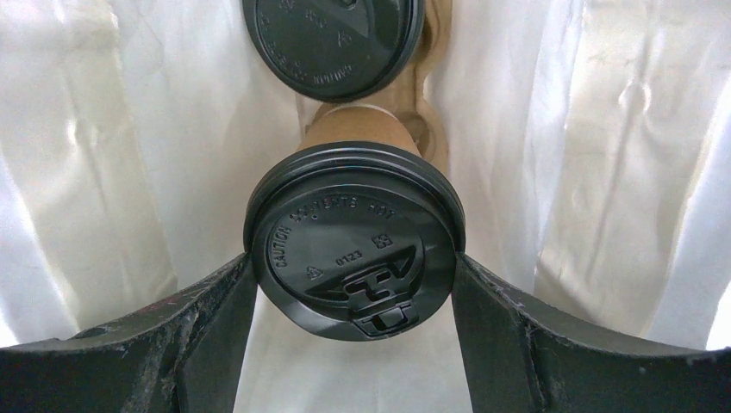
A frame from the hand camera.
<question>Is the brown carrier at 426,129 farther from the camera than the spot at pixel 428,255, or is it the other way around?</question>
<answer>the brown carrier at 426,129</answer>
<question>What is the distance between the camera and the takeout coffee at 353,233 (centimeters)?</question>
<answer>13 centimeters</answer>
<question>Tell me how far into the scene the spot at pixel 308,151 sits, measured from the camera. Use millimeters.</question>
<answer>129 millimeters</answer>
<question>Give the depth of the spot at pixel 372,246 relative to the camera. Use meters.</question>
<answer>0.13 meters</answer>
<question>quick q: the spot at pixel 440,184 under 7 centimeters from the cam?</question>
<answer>no</answer>
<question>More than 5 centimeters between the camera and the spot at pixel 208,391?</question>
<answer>yes</answer>
